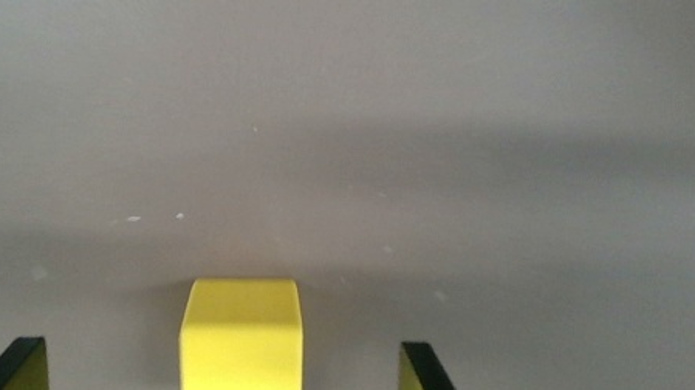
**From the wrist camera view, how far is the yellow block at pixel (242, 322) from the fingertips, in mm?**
About 83 mm.

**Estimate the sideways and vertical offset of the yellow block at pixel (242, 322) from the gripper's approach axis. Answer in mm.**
Right 1 mm, then down 25 mm.

